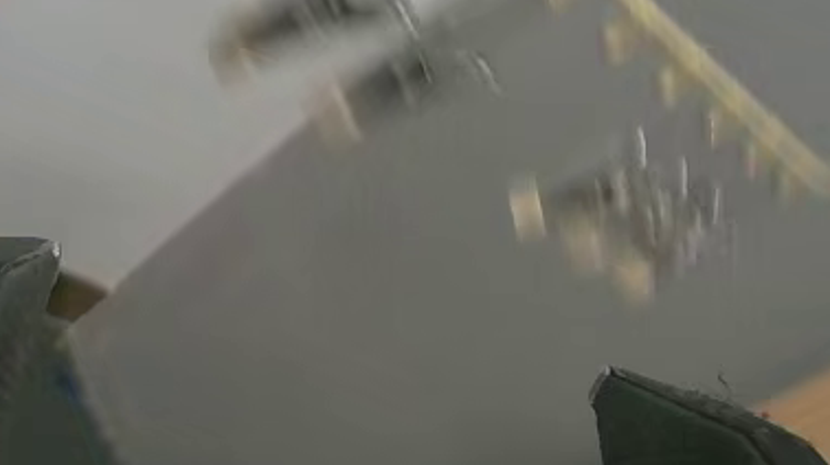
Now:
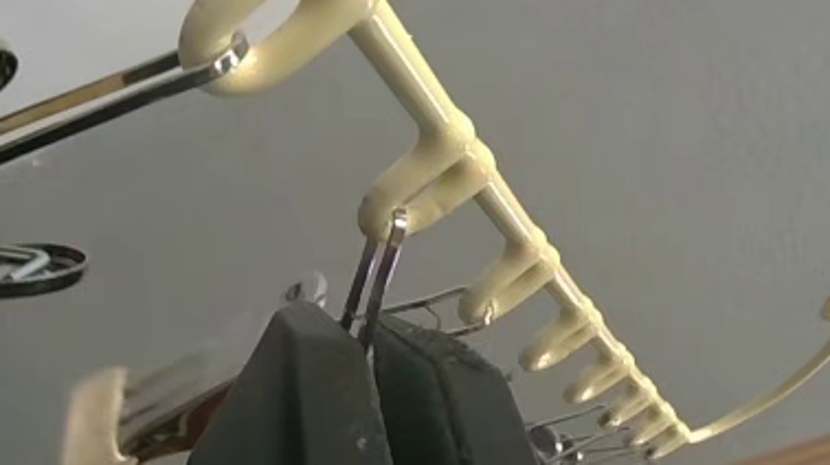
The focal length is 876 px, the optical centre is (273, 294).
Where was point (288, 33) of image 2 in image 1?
moved
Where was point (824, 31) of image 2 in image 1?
out of view
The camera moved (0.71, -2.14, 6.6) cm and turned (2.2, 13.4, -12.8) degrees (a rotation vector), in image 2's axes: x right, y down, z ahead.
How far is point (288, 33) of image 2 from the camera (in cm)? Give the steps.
Same point in image 1: it moved, so can't triangulate
Depth by eye ≈ 13.0 cm
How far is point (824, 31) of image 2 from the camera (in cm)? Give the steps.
Same point in image 1: out of view, so can't triangulate
Depth by eye ≈ 65.7 cm
